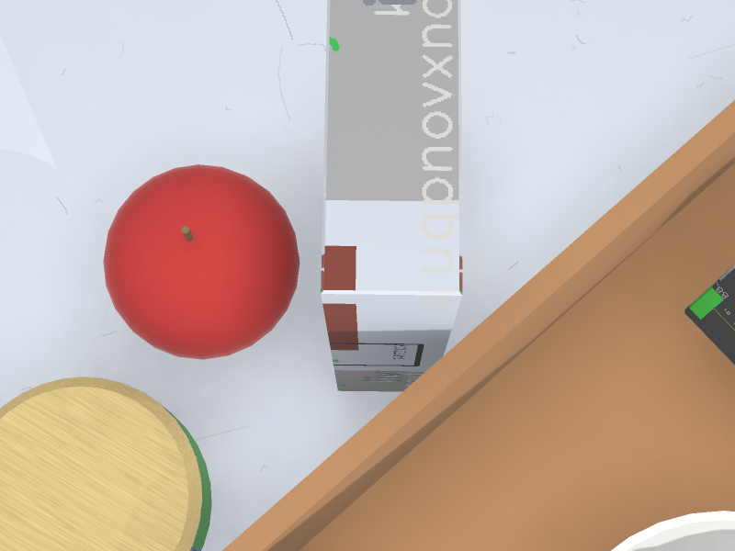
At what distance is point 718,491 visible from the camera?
0.451m

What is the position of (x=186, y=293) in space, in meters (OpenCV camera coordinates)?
(-0.060, 0.006, 0.411)

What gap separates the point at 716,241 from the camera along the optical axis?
47.4cm

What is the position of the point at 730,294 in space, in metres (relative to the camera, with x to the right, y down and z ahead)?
(0.123, 0.006, 0.420)

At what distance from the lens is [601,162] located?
0.485m

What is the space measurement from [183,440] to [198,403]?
0.037 meters

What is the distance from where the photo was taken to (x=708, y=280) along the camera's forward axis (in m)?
0.470

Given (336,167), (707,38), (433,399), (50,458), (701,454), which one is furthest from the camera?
(707,38)

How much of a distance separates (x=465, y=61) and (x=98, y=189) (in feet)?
0.502

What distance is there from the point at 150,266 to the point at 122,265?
1.2cm

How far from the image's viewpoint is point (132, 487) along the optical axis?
0.421 metres

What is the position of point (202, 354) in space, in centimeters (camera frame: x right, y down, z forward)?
(-5.7, 2.8, 43.1)

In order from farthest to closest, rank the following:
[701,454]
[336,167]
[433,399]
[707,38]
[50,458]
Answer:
[707,38], [701,454], [50,458], [433,399], [336,167]

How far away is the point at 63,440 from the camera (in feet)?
1.393

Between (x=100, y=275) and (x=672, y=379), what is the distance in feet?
0.718

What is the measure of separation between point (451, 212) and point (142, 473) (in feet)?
0.555

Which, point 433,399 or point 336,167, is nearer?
point 336,167

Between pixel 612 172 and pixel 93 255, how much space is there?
0.667 ft

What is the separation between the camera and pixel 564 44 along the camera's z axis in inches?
19.56

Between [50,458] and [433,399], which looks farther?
[50,458]

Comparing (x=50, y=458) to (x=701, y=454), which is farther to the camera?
(x=701, y=454)

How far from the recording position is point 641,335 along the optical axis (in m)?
0.465

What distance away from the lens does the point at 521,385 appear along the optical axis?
0.461 metres
